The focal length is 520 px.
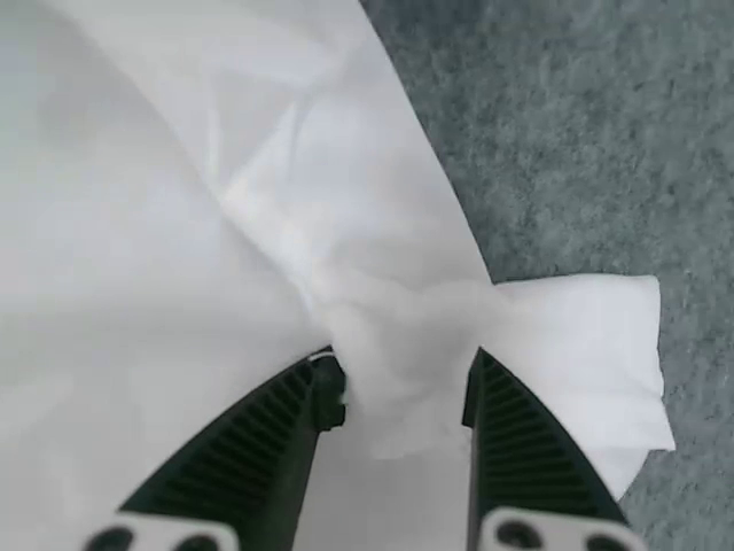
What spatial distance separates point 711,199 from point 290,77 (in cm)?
15.8

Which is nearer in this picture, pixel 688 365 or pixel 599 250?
pixel 599 250

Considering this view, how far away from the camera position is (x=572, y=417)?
15.0 centimetres

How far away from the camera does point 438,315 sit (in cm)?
13.3

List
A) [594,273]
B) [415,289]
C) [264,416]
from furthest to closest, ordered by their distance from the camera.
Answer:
1. [594,273]
2. [415,289]
3. [264,416]

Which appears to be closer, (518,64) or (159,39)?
(159,39)

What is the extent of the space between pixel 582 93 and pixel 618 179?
0.03 metres

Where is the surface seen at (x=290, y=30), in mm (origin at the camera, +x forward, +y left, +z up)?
(112, 19, 53)

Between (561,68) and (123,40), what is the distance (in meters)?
0.12

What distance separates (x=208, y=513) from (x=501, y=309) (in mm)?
91

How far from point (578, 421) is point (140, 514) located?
0.12m

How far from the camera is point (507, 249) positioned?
152 millimetres

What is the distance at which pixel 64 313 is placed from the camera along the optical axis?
10.6cm

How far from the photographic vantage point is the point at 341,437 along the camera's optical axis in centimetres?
12.8

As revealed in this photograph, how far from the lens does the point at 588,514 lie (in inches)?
3.15

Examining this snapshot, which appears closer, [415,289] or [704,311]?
[415,289]

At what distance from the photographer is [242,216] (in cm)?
11.2

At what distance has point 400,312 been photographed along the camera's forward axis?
129 millimetres

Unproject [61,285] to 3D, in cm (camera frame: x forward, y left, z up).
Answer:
(10.5, 6.4, -0.2)

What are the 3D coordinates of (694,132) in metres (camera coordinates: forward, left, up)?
(0.176, -0.108, 0.049)

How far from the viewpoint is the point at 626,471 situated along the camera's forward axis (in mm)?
161

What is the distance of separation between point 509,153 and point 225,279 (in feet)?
0.28

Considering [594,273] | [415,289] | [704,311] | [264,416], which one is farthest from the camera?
[704,311]
